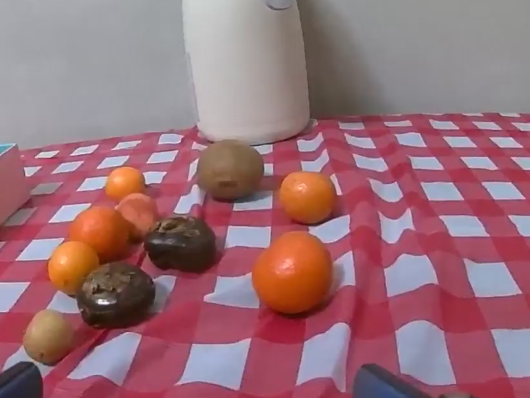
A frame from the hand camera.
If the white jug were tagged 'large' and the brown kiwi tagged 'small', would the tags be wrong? no
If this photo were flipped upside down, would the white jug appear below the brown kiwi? yes
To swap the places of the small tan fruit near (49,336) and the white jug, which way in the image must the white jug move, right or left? left
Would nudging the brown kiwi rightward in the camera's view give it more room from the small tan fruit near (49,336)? yes
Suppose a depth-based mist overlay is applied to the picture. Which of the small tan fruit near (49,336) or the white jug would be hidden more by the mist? the white jug
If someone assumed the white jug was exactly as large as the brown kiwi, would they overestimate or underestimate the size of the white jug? underestimate
